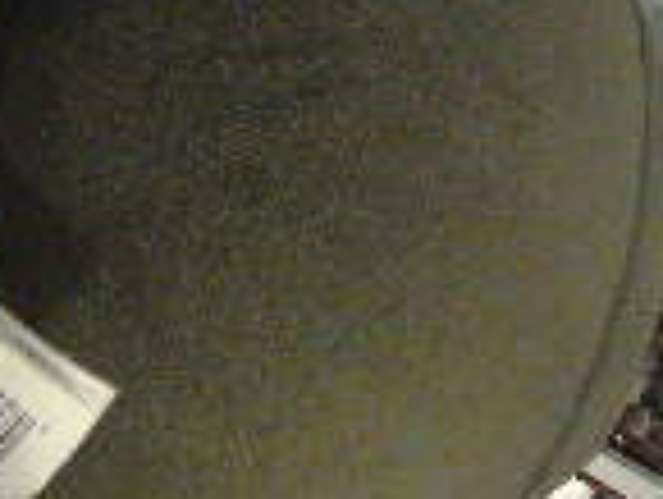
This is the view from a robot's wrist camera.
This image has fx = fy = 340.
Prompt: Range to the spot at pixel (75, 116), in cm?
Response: 5.4 centimeters

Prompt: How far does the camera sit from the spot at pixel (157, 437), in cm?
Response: 7.4 centimeters

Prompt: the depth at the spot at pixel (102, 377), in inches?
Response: 2.6 inches

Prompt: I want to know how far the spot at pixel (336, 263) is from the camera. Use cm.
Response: 9.4 centimeters

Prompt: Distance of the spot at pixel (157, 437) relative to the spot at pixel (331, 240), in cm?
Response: 7.1 centimeters

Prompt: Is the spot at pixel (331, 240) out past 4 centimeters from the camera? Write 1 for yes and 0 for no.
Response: 1

